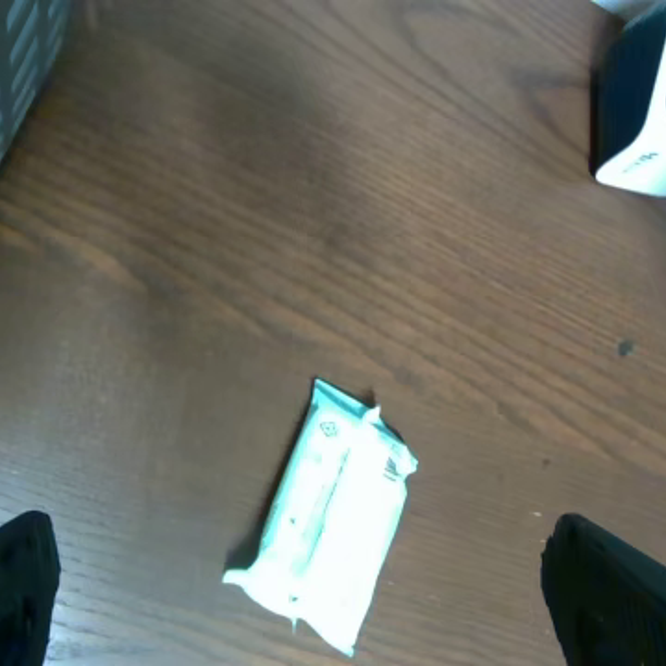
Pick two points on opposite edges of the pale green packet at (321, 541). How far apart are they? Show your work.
Actual size ≈ 12.4 cm
Opposite edges: (287, 616), (381, 416)
Size in pixels = √((381 − 287)² + (616 − 416)²) = 221 px
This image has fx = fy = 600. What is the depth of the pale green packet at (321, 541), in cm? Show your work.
Distance = focal length × actual size ÷ size in pixels = 600 × 12.4 ÷ 221 = 33.7 cm
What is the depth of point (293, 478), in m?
0.334
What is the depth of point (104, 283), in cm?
33.4
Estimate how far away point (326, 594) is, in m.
0.327
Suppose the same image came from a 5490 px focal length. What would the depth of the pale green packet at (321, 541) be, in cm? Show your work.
Distance = focal length × actual size ÷ size in pixels = 5490 × 12.4 ÷ 221 = 308.0 cm
